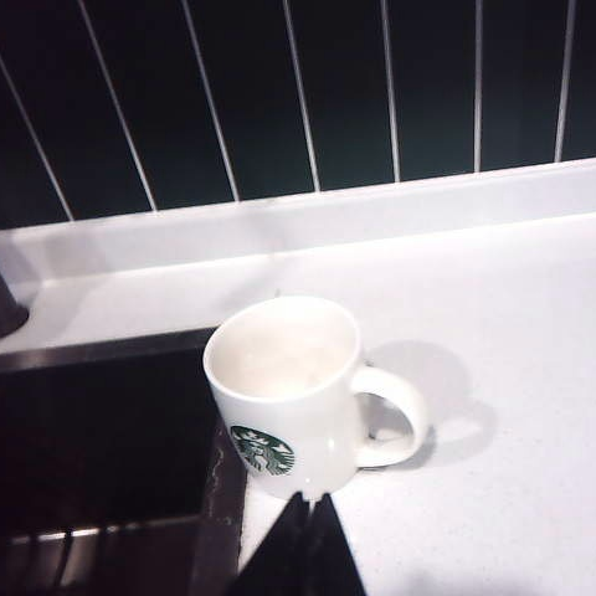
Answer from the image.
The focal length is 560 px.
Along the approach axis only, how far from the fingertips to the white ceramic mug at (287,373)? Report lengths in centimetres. 21.2
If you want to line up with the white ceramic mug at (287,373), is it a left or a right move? left
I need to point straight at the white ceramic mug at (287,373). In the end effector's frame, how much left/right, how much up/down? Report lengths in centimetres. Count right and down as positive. -4.8, 14.4
